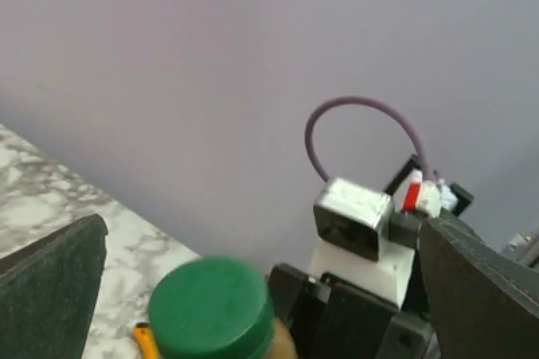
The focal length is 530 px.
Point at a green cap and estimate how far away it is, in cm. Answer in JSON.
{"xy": [210, 307], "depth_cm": 16.8}
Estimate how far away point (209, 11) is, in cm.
77.8
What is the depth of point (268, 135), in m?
0.823
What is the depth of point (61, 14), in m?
0.820
